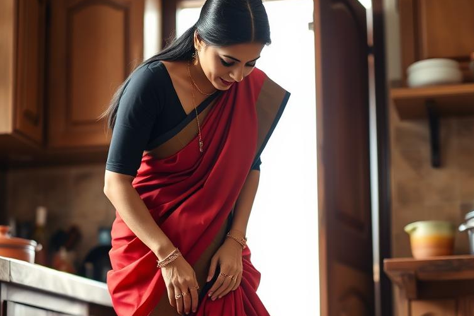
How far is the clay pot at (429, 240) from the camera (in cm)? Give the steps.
Endpoints: (404, 230), (454, 230)
Actual size ~ 18.6 cm
Size in the image = 454 - 404 = 50 px
Focal length ~ 890 px
Distance = focal length * actual size / size in the image = 890 * 18.6 / 50 = 331.1 cm
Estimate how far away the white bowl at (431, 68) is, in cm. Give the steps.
Endpoints: (407, 69), (461, 69)
Actual size ~ 21.6 cm
Size in the image = 461 - 407 = 54 px
Distance = focal length * actual size / size in the image = 890 * 21.6 / 54 = 356.0 cm
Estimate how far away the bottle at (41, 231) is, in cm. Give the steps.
Endpoints: (41, 205), (41, 264)
Actual size ~ 26.3 cm
Size in the image = 264 - 205 = 59 px
Distance = focal length * actual size / size in the image = 890 * 26.3 / 59 = 396.7 cm
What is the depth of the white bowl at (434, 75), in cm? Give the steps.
Endpoints: (407, 75), (461, 69)
Actual size ~ 21.7 cm
Size in the image = sqrt((461 - 407)**2 + (75 - 69)**2) = 54 px
Distance = focal length * actual size / size in the image = 890 * 21.7 / 54 = 357.6 cm
